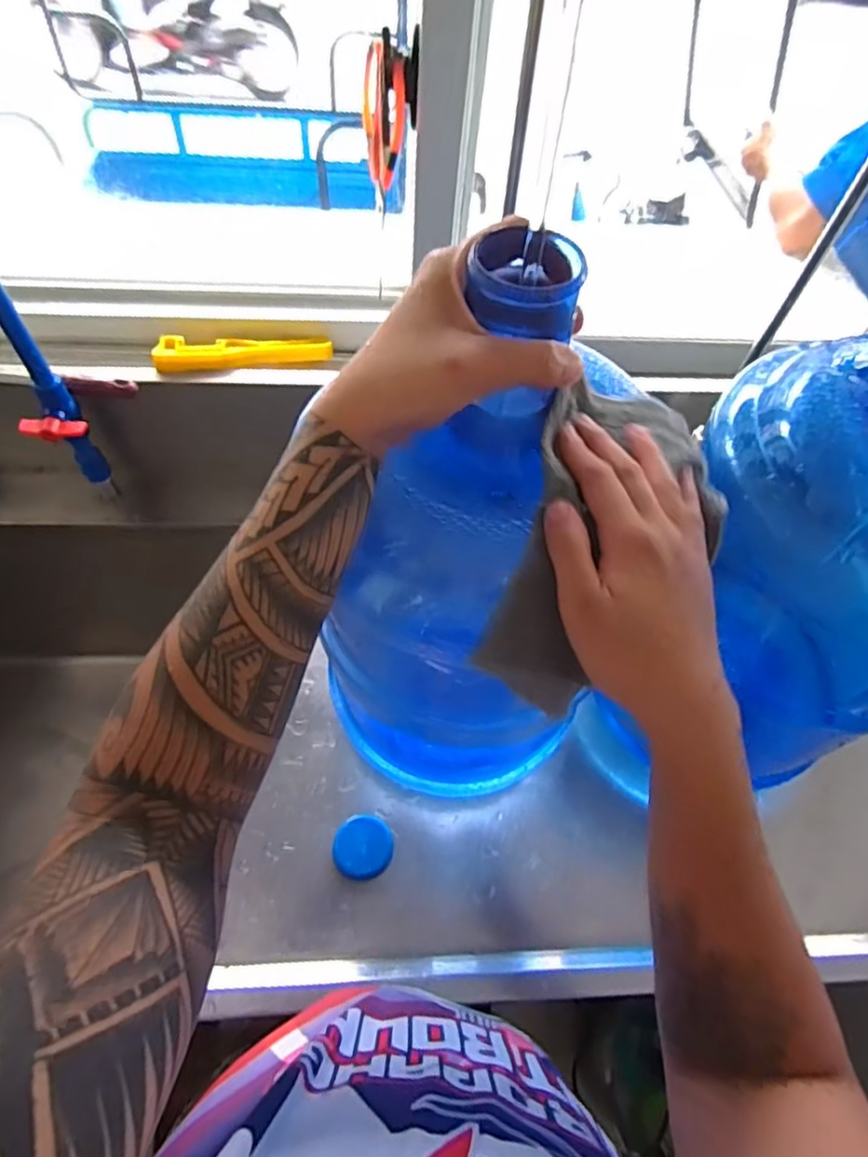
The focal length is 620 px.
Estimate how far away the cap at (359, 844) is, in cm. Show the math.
Edge pixels: (362, 814), (362, 882)
Actual size ≈ 6.5 cm
Size in the image = 882 - 814 = 68 px
Distance = focal length · actual size / size in the image = 620 · 6.5 / 68 = 59.3 cm
